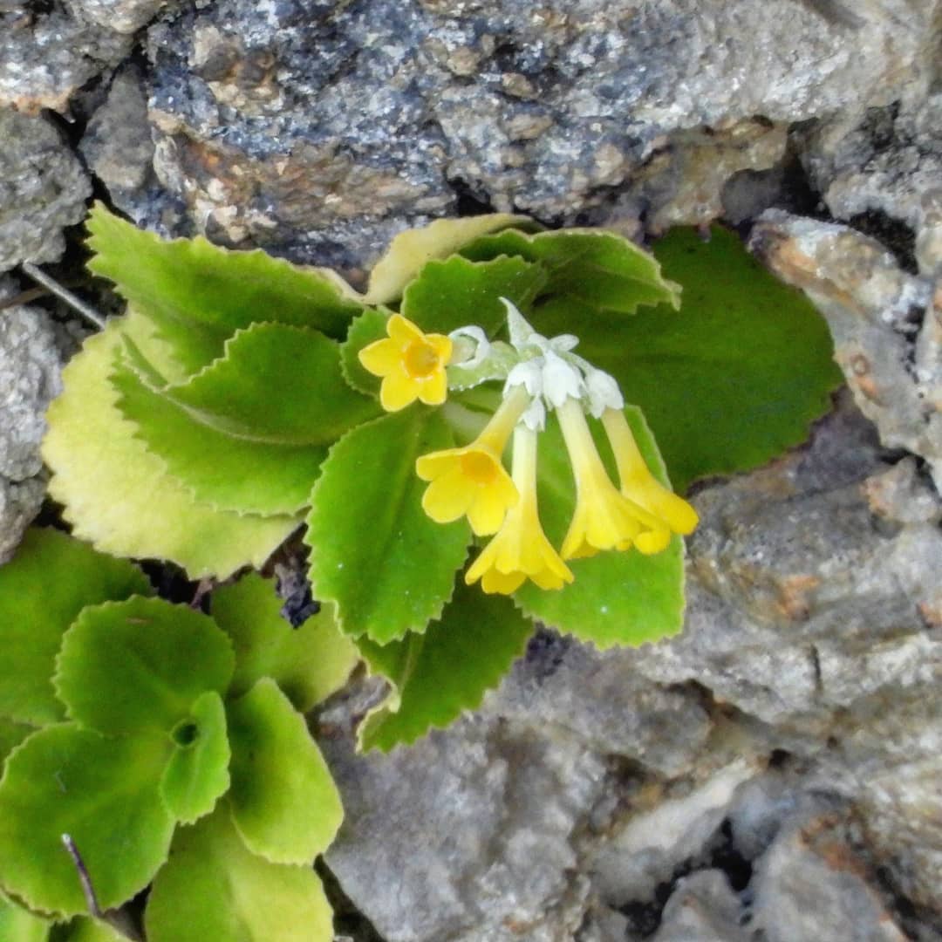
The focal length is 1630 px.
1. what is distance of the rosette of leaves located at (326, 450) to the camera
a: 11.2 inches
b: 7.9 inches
a: 11.2 inches
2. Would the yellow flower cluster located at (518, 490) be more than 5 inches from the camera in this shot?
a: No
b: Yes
b: Yes
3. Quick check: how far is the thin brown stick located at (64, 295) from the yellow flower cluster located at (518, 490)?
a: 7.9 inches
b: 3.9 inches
b: 3.9 inches
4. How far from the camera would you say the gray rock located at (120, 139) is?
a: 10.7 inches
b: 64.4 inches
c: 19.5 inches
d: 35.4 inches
a: 10.7 inches
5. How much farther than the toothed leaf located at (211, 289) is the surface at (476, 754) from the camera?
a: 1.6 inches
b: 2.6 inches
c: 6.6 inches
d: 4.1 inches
a: 1.6 inches
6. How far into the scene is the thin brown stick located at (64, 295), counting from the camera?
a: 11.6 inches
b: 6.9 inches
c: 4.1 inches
a: 11.6 inches
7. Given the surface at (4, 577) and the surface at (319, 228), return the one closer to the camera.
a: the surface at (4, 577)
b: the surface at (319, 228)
b: the surface at (319, 228)
